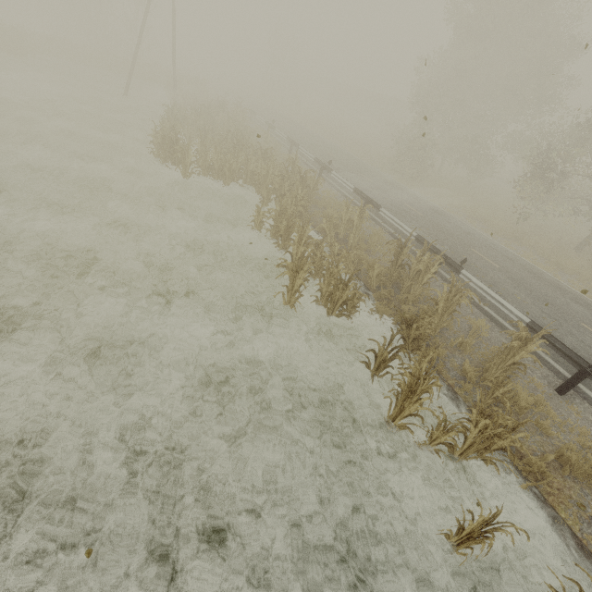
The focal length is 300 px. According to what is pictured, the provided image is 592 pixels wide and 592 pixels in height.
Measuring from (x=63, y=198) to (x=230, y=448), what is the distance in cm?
1039

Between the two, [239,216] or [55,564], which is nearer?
[55,564]

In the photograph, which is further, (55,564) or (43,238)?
(43,238)

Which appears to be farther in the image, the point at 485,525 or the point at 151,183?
the point at 151,183

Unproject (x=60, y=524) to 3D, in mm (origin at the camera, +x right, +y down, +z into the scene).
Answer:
(-3049, 2953, 3834)

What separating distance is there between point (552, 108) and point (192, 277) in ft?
93.4

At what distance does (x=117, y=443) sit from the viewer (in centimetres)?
473

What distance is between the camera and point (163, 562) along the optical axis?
12.4 ft

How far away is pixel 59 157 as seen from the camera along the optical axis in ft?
41.2

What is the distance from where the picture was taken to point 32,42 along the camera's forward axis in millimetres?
30562

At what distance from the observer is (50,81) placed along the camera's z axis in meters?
22.5

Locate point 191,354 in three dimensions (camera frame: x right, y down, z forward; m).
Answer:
(-2.27, 1.28, 6.46)

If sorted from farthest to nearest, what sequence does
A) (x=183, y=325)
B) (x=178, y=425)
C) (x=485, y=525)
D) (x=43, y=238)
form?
(x=43, y=238)
(x=183, y=325)
(x=178, y=425)
(x=485, y=525)

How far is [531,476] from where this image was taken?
5684 mm

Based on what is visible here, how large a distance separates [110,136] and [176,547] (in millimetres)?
19303

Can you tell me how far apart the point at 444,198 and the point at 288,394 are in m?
21.0

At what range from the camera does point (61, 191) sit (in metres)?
10.5

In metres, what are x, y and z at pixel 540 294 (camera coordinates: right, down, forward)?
(9.66, -0.05, 11.69)

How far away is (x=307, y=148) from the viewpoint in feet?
77.4

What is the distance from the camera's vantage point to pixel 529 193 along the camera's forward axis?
16.7m

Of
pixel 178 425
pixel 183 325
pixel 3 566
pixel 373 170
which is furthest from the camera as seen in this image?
pixel 373 170

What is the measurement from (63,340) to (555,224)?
32.2 metres
